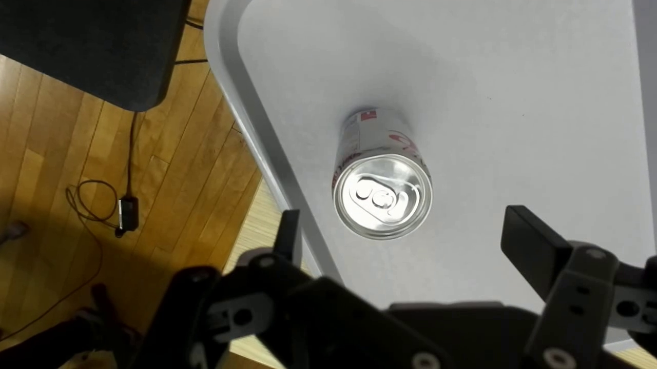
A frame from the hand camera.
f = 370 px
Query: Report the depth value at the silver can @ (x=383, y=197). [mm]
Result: The silver can @ (x=383, y=197) sits about 205 mm away.
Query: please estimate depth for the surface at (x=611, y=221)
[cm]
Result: It's about 31.2 cm away.
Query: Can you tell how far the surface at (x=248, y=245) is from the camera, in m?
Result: About 0.353 m.
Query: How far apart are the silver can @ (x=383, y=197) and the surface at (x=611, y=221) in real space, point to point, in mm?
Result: They're about 232 mm apart.
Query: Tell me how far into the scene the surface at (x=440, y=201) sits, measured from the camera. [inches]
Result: Approximately 12.5 in.
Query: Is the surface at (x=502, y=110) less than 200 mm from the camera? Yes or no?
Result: No.
